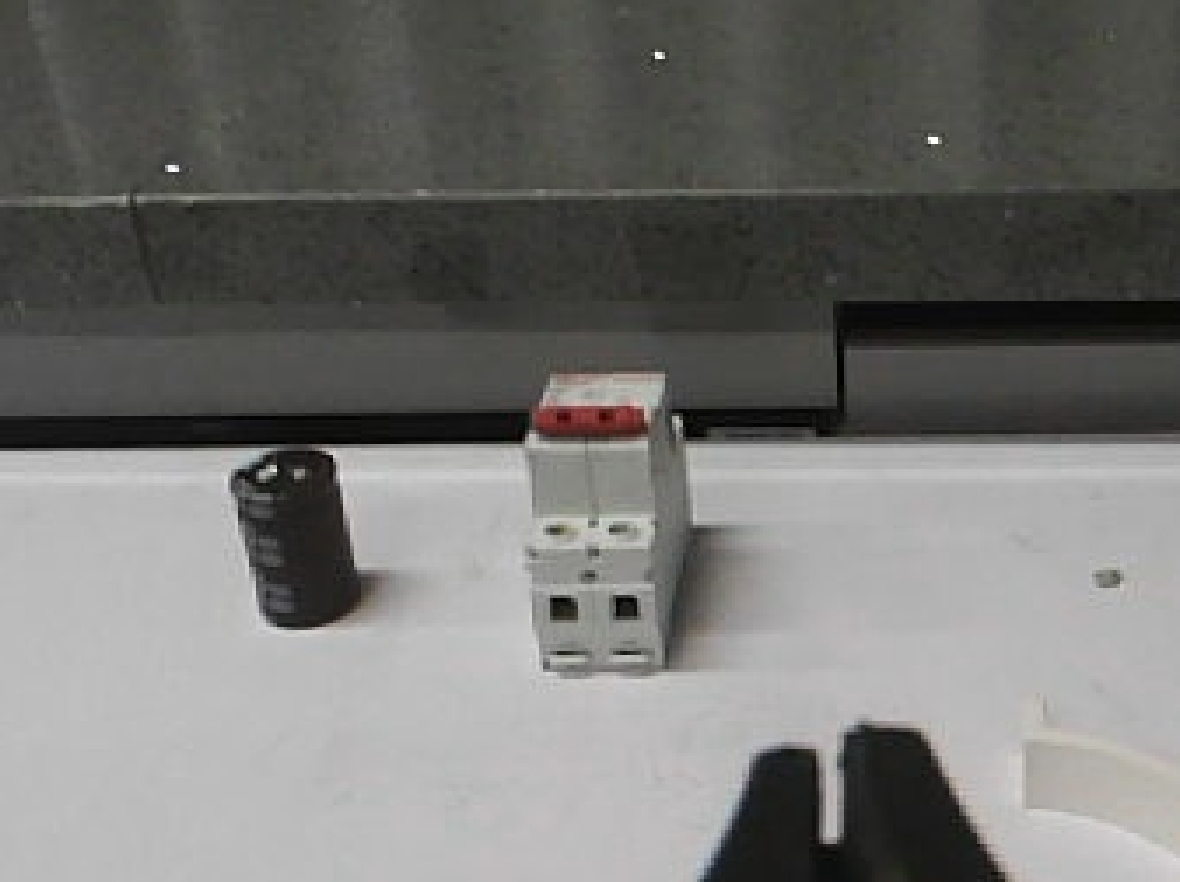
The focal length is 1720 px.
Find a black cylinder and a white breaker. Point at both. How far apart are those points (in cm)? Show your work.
Black cylinder: at (288, 491), depth ~ 49.8 cm
White breaker: at (607, 467), depth ~ 47.7 cm
Offset in the image plane ~ 9.4 cm
Depth offset = 49.8 - 47.7 = 2.1 cm
Distance = sqrt(offset in the image plane**2 + depth offset**2) = sqrt(9.4**2 + 2.1**2) = 9.6 cm
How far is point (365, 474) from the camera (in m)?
0.599
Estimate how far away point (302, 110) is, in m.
0.645
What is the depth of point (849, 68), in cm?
67.5
